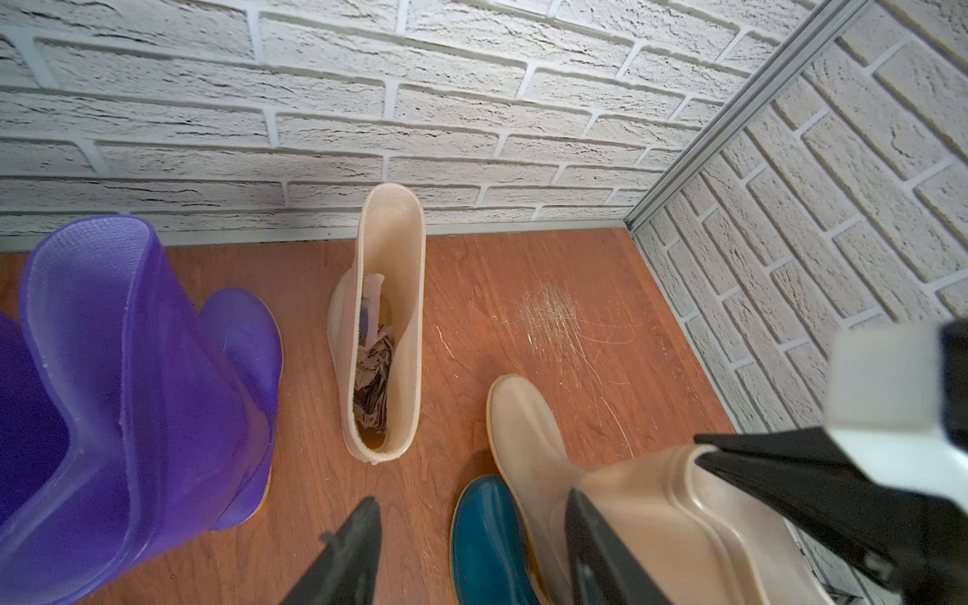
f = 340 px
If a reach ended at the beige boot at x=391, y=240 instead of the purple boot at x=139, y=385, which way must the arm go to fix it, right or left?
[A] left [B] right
A
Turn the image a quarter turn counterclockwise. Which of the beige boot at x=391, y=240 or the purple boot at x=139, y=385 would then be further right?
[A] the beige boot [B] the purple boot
B
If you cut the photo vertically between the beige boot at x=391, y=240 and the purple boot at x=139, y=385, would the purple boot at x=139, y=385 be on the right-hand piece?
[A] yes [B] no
B
